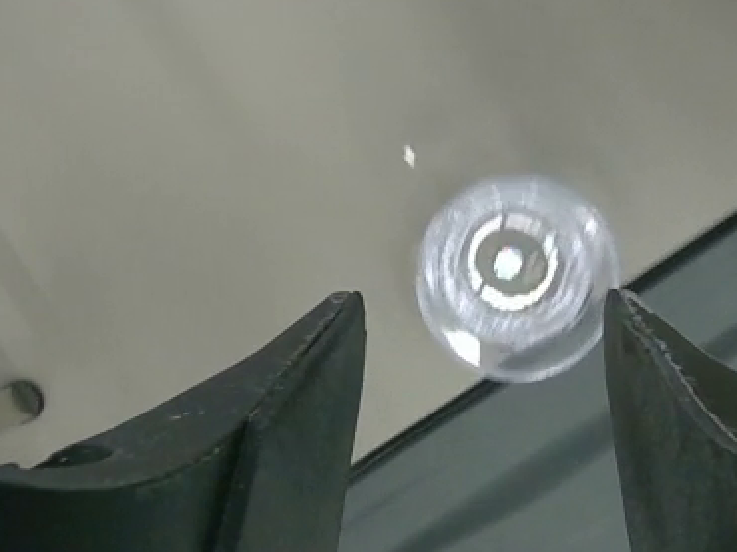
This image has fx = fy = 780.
Roughly how far is point (351, 2) from point (457, 174) in the actual scene, in cm? Round it. Use a full sentence.
Point (351, 2) and point (457, 174) are 11 centimeters apart.
Roughly how far is point (576, 8) from point (100, 353) in the actual scene, in cm? Round it. Use a full sentence.
Point (576, 8) and point (100, 353) are 31 centimeters apart.
Roughly how far is point (640, 206) from point (678, 545) in the actual scene, in cm? Round it. Use a full sentence.
Point (640, 206) and point (678, 545) are 32 centimeters apart.
What depth does the camera see point (351, 2) at, in cm? Round it. Use a full sentence.
From where the picture was taken, point (351, 2) is about 40 centimeters away.
At what distance from the camera does point (100, 353) appear, in cm? Round it. Use a full sentence.
From the look of it, point (100, 353) is 45 centimeters from the camera.
camera to point (457, 174) distance pls
(in cm) Round it. Use a full sentence.
Point (457, 174) is at a depth of 40 centimeters.
What's the distance from my viewpoint to point (640, 206), in cm? Round it. Use a full sentence.
Along the camera's viewing axis, point (640, 206) is 39 centimeters out.
Which is closest to the camera between point (576, 8) and point (10, 367)? Use a full sentence.
Between point (576, 8) and point (10, 367), the one that comes first in depth is point (576, 8).
